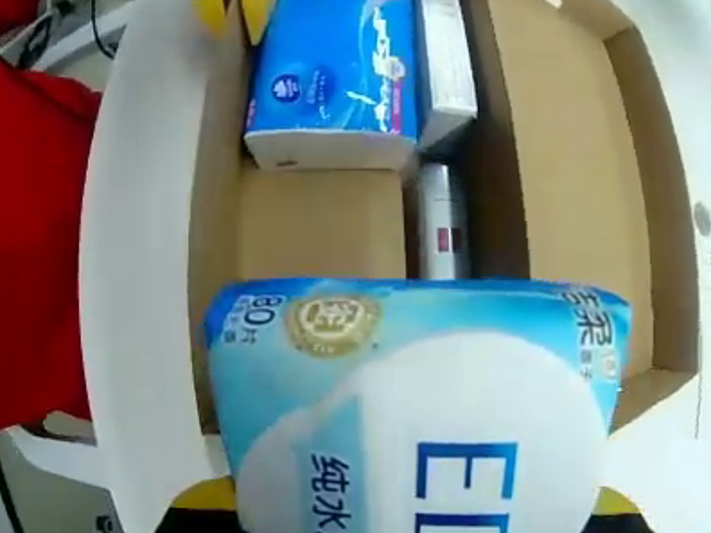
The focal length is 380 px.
How much farther from the camera is point 334,33 than point 595,363? Measure in centimeters. Just the number.

14.9

what depth is point 532,519 at
Measure in centimeters. Just the number.

5.2

Am I right that point 403,304 is closer to the camera than point 133,300, or not?

Yep.

How far back from the lens is point 482,15? Measure in centimeters. Just the number.

19.7

How far do you reckon point 595,363 is from point 482,15? Measure in centimeters. Just the number.

23.1

Distance from point 532,519 to point 133,300? Measure in centimeters. Just the number.

26.7

If you stretched a string from point 334,33 straight to point 403,304, how long would it be? Measure in centimeters. Just the number.

21.1

Give me the depth of point 282,523. Measure in centimeters. Just the number.

6.3

